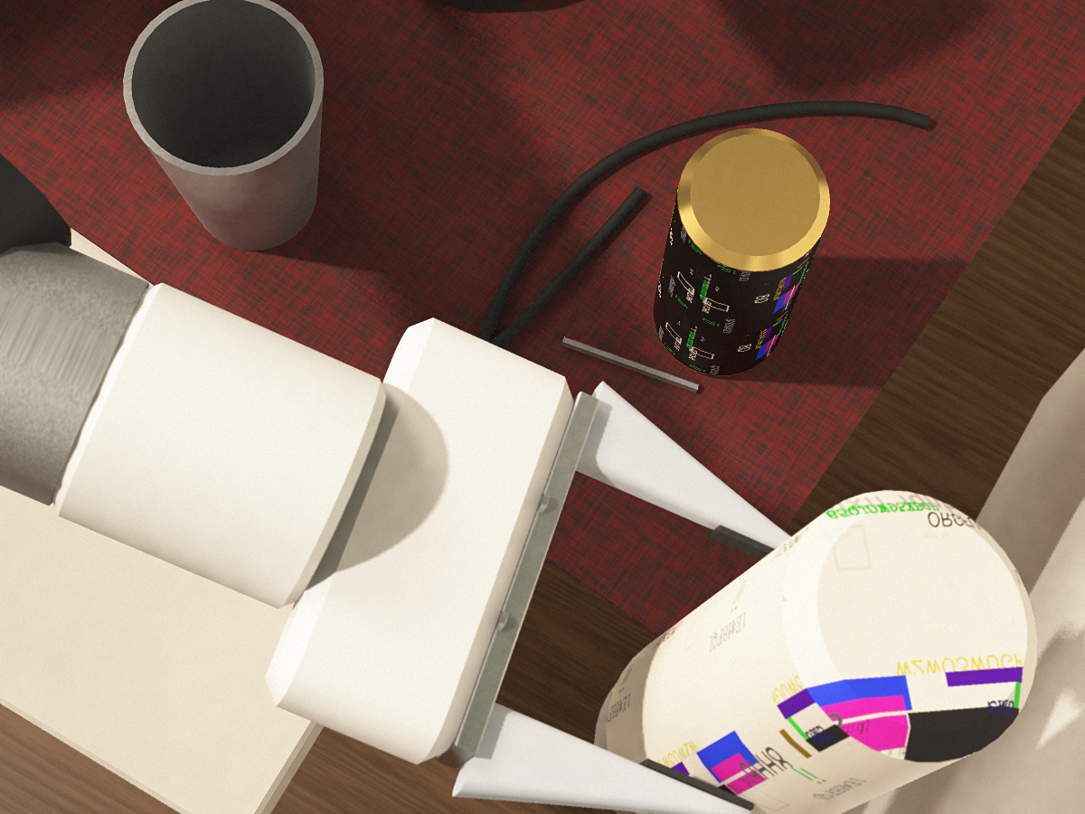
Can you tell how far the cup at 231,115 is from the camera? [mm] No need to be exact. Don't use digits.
eight hundred ninety-two millimetres
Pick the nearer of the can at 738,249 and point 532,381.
point 532,381
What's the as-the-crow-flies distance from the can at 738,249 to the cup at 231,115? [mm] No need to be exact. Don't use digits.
two hundred thirty-nine millimetres
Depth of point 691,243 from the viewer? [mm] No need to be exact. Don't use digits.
seven hundred seventy-three millimetres
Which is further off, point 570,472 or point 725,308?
point 725,308
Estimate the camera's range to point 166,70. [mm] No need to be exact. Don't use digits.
eight hundred thirty-six millimetres
